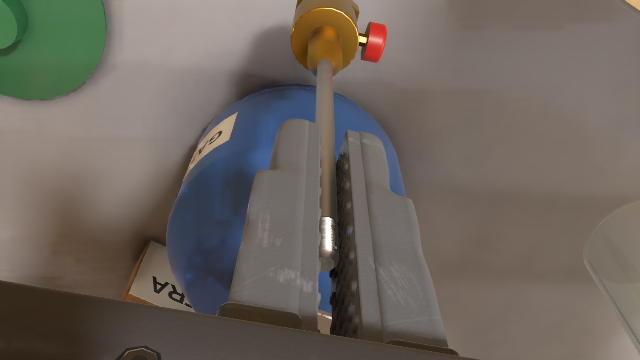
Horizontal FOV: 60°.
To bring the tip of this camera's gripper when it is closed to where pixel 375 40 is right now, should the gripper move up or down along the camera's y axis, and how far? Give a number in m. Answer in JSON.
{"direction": "up", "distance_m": 0.055}

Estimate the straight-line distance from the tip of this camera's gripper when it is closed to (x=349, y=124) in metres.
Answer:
0.164

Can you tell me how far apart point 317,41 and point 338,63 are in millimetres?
13

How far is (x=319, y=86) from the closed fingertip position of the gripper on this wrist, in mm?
46

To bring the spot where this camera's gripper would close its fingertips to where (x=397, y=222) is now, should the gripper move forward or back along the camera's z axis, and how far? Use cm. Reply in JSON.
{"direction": "back", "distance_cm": 3.9}

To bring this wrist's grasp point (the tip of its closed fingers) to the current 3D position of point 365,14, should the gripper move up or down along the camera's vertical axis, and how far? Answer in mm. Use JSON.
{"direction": "up", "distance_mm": 94}

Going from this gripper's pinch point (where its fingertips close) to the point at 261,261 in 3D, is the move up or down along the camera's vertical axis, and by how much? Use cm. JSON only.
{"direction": "down", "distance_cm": 2.0}

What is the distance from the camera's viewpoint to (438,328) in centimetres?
9.0

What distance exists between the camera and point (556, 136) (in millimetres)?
378

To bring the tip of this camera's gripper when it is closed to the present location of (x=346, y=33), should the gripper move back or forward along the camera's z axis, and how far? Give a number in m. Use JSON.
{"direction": "forward", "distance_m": 0.085}

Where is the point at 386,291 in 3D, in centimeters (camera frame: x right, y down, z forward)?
(1.1, 1.9, 9.4)

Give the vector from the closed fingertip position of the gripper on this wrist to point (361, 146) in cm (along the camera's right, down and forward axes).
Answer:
(0.9, -0.2, -1.3)

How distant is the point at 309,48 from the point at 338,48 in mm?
12

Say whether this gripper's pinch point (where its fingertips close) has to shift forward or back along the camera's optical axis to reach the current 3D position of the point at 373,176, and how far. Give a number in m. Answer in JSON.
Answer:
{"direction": "back", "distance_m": 0.024}

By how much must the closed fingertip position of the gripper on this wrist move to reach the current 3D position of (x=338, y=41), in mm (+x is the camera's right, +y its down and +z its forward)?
(6, -50, 74)

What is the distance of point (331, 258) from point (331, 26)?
0.480 ft

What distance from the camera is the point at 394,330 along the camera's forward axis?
8.7 cm

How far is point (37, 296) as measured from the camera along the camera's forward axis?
0.062 m

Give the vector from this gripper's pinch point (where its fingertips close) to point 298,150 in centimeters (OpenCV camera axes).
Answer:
(-0.6, -0.1, -2.2)

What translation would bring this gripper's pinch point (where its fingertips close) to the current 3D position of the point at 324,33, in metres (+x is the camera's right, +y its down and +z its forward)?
(0.000, -0.053, 0.074)
